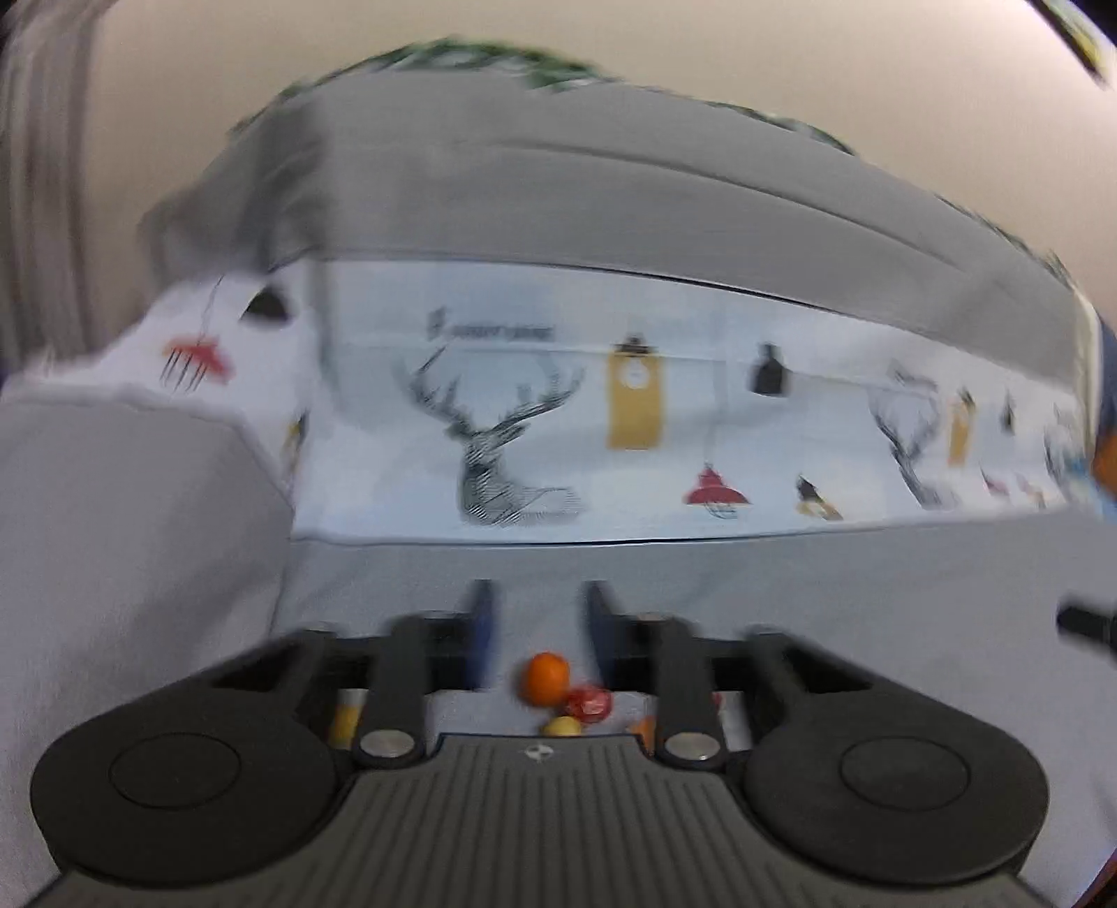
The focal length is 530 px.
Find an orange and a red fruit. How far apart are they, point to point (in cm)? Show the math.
Orange: at (544, 682), depth: about 32.3 cm
Red fruit: at (587, 701), depth: about 31.6 cm
Difference in the image plane: about 3.0 cm
Depth difference = 32.3 - 31.6 = 0.7 cm
Straight-line distance = sqrt(difference in the image plane^2 + depth difference^2) = sqrt(3.0^2 + 0.7^2) = 3.1 cm
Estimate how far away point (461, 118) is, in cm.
45.6
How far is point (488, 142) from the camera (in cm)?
46.5
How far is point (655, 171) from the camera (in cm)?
50.0
